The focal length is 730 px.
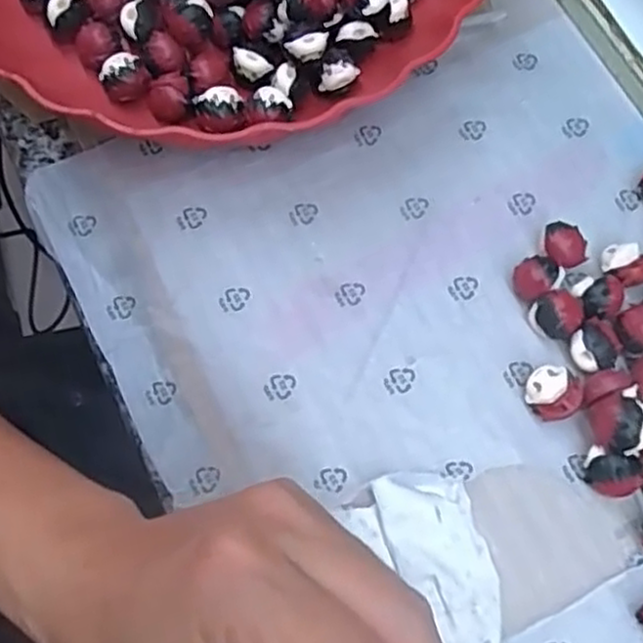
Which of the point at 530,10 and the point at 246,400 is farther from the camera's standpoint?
the point at 530,10

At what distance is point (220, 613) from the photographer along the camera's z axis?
0.574 feet

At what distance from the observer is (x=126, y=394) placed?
0.944ft

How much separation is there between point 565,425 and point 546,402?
15mm

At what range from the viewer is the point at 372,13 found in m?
0.30

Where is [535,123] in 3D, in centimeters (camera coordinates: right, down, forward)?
(9.5, -8.9, 32.2)

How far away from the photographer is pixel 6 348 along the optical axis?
44.3cm

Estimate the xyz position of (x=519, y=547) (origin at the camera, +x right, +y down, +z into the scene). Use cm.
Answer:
(7.2, 8.1, 28.1)

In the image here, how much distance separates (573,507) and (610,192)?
0.13 meters

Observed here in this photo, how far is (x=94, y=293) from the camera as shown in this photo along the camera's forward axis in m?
0.30

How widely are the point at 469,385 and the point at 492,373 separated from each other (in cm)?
1.1

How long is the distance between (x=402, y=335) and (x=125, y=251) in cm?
11.9

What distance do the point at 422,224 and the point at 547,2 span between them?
0.13 metres

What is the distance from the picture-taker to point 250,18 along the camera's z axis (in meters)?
0.30

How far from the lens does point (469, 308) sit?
301 millimetres

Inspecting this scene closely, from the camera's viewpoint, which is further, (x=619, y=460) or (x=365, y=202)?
(x=365, y=202)

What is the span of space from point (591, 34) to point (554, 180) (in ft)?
0.25

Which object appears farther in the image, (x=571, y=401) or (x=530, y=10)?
(x=530, y=10)

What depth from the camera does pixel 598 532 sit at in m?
0.28

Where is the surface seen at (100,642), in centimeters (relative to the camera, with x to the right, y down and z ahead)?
(-5.8, 8.2, 20.0)

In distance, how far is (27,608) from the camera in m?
0.22
